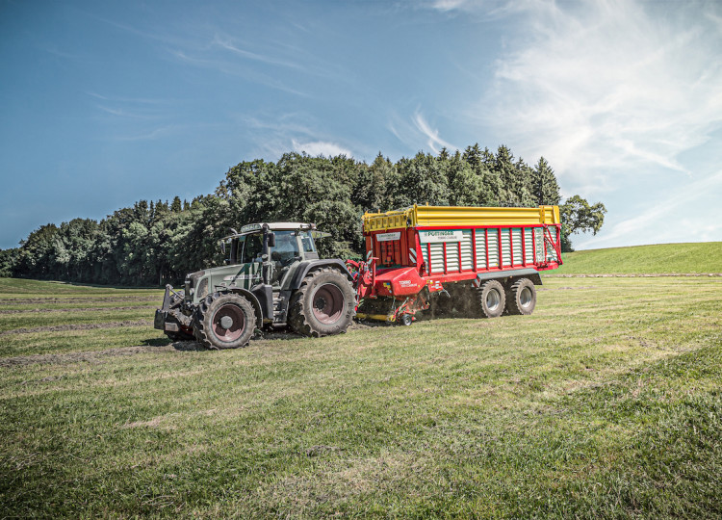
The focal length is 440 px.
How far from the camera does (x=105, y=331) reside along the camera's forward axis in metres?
11.6

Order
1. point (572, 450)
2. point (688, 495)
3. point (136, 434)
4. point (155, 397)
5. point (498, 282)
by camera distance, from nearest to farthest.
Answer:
point (688, 495) < point (572, 450) < point (136, 434) < point (155, 397) < point (498, 282)

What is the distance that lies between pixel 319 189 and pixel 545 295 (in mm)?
18503

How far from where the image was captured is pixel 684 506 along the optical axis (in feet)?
9.20

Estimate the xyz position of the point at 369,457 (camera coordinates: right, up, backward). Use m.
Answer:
(0.07, -1.60, -3.54)

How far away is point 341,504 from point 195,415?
8.08 ft

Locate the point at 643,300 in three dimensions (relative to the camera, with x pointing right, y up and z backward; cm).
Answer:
(913, -132, -1416)

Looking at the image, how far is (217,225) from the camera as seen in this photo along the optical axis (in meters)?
40.6

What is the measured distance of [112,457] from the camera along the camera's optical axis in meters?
3.77

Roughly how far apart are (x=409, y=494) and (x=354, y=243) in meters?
32.3

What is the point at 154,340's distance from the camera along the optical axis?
10.0 m

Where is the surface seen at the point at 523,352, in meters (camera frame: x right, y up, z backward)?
(2.60, -1.49, -7.03)

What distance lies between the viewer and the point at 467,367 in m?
6.27

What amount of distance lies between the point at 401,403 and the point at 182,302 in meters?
6.21

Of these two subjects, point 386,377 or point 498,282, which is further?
point 498,282

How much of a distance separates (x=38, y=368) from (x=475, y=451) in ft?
24.1

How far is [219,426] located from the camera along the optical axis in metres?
4.37

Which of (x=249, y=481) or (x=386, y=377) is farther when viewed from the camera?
(x=386, y=377)

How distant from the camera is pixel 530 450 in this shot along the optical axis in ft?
11.7

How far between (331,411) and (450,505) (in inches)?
77.4

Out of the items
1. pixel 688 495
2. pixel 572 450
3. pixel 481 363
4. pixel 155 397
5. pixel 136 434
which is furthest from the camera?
pixel 481 363

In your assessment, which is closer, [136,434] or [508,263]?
[136,434]

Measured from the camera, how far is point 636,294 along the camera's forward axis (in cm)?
1698
